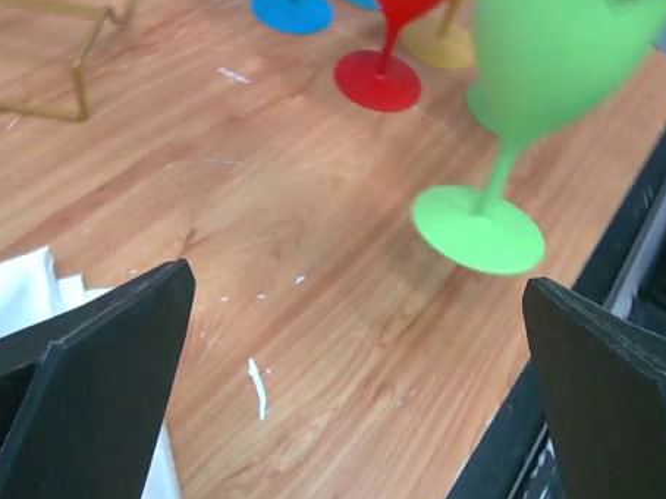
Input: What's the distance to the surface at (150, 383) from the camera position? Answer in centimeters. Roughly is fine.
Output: It's 13 cm away.
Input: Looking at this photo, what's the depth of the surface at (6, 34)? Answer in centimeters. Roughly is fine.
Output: 42 cm from the camera.
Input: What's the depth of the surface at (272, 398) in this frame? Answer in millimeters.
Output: 310 mm.
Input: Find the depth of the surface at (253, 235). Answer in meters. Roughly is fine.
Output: 0.36 m, roughly.
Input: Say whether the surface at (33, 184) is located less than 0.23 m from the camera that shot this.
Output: No
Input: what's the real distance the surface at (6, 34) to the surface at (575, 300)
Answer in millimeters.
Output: About 457 mm.
